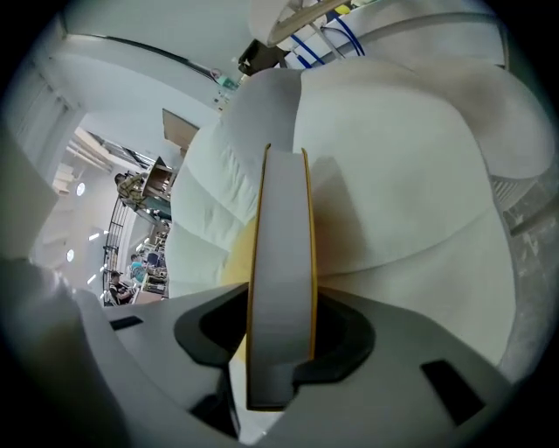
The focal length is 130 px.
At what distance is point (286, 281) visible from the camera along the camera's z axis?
72mm

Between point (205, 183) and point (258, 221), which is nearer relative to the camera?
point (258, 221)

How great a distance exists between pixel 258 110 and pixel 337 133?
190mm

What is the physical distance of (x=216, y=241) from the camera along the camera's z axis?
48.6cm

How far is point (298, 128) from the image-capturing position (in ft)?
0.56

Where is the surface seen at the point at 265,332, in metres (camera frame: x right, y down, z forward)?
(-0.007, 0.063, 0.061)

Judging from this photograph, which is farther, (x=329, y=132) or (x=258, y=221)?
(x=329, y=132)

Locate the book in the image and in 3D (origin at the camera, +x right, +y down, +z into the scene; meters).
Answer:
[282, 262], at (0.002, 0.025, 0.076)

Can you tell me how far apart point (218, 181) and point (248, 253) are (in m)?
0.25

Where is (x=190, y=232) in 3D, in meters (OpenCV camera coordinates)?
(-0.367, 0.048, 0.492)

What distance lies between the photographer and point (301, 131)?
16.4 cm

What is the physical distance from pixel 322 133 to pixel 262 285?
160 mm

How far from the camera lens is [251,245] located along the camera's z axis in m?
0.35

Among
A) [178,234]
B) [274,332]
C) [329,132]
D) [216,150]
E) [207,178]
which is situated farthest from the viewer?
[178,234]

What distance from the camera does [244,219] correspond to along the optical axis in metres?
0.44

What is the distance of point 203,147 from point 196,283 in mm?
504

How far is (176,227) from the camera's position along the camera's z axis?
50.4 centimetres

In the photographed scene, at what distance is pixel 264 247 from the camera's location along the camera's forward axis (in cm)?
7.9
